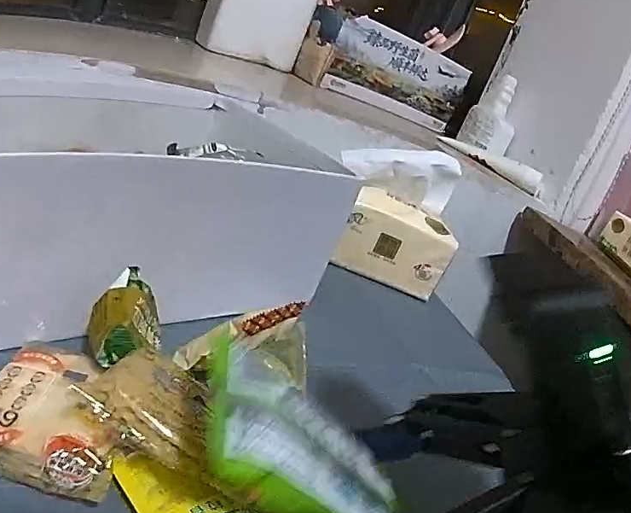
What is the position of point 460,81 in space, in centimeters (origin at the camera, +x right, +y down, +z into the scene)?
(30.0, -37.1, 101.3)

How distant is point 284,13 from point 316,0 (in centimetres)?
6.7

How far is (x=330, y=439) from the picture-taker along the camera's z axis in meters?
0.199

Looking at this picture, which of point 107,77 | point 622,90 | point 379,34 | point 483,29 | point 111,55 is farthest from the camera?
point 483,29

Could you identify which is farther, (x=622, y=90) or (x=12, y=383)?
(x=622, y=90)

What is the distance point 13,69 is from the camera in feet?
1.433

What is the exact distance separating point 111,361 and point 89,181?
3.69 inches

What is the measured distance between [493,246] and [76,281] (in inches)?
27.82

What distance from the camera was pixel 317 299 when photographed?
1.510ft

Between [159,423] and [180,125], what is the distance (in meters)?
0.359

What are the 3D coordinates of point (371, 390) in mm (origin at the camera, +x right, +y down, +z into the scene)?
(41, 95, 370)

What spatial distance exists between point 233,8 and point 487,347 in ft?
2.526

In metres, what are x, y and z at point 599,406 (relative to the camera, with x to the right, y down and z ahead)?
(0.097, 0.042, 0.153)

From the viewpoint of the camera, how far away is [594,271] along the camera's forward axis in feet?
2.243

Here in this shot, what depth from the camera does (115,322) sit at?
0.860 feet

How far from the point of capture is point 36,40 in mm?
532

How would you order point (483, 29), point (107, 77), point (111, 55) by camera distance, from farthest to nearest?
point (483, 29) > point (111, 55) > point (107, 77)

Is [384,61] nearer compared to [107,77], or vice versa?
[107,77]

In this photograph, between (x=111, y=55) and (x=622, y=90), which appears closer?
(x=111, y=55)

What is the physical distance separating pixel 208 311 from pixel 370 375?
0.130 metres

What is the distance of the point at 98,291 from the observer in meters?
0.286

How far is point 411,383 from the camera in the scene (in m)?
0.401

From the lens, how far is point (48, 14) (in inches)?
33.66
